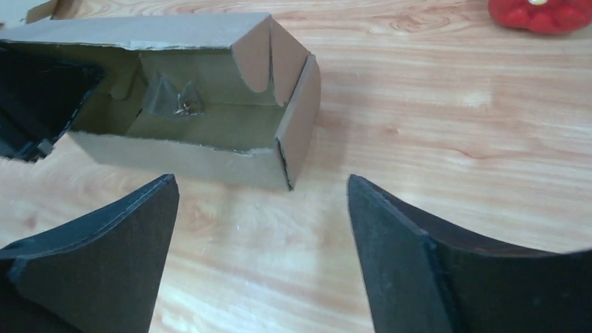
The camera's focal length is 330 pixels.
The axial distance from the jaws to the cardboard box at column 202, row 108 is 138 mm.
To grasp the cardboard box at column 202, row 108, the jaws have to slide left.
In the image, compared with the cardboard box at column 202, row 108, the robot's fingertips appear lower.
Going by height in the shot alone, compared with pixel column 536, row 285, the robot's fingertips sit higher.
